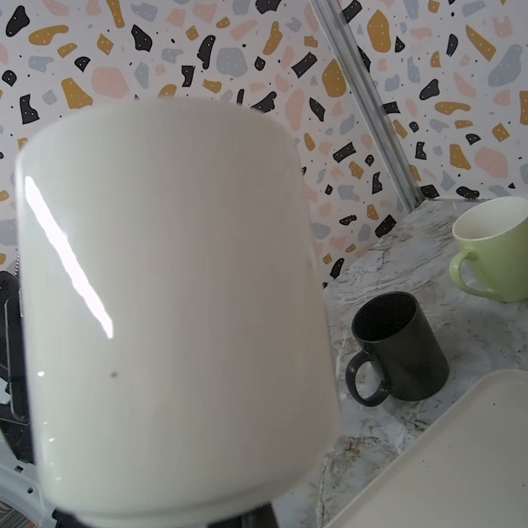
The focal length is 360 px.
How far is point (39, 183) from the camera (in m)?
0.078
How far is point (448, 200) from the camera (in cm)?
72.7
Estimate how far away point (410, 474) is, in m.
0.363
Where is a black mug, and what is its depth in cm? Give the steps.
Pixel: (417, 362)
Endpoints: (345, 375), (432, 332)
Size in the image = sqrt((432 - 345)^2 + (375 - 332)^2) = 97 px
Physical size: about 10.6 cm
Depth = focal length * physical size / size in the image = 360 * 10.6 / 97 = 39.3 cm
